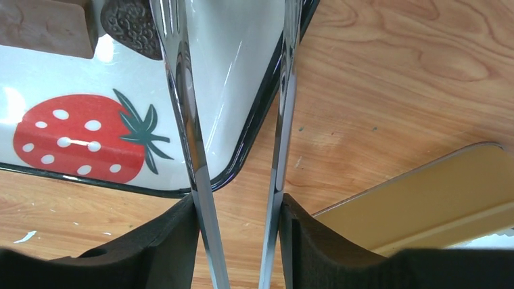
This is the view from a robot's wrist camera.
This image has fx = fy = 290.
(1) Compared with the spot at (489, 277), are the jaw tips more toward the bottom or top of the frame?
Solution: Top.
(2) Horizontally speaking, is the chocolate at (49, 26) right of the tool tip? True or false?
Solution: False.
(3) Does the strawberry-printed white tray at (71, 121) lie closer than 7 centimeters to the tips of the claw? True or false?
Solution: False.
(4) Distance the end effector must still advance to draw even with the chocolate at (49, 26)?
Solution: Approximately 2.9 centimeters.
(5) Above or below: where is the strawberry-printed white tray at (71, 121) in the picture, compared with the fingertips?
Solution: Above.
